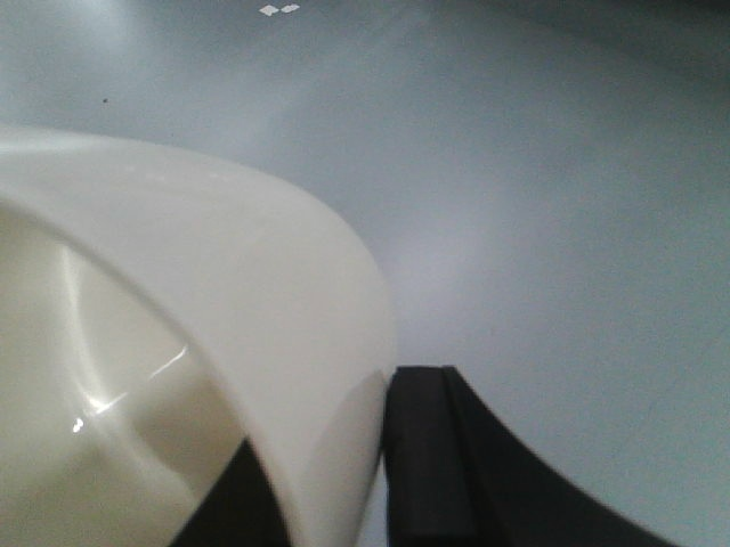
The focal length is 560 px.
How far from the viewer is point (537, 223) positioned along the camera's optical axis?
4.366ft

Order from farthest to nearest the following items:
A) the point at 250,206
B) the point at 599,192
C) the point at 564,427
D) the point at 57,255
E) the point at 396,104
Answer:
1. the point at 396,104
2. the point at 599,192
3. the point at 564,427
4. the point at 250,206
5. the point at 57,255

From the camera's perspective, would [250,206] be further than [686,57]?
No

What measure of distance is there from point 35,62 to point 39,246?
8.103 ft

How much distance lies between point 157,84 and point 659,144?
157.8cm

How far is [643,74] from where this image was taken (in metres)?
1.587

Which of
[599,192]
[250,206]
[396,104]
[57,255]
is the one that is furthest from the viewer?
[396,104]

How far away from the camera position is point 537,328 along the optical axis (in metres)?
1.164

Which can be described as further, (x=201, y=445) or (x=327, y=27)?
(x=327, y=27)

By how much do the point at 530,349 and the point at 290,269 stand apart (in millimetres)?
1046

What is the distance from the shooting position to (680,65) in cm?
158.9

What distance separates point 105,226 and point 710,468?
3.556 ft

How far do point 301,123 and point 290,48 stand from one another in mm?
421

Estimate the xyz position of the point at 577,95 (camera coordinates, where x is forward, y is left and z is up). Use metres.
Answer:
(1.582, -0.596, 0.447)

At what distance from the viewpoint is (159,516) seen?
0.150 metres

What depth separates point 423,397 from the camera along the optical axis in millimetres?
105

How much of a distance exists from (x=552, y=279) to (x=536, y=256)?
0.069 metres

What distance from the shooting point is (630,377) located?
1.074m

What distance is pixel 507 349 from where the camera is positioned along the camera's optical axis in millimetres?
1146

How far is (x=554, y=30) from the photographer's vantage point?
178.2 cm

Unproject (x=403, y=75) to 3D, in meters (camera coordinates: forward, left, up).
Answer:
(1.765, -0.123, 0.561)

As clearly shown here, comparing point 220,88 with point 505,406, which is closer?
point 505,406

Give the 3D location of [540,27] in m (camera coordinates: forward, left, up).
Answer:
(1.803, -0.559, 0.723)
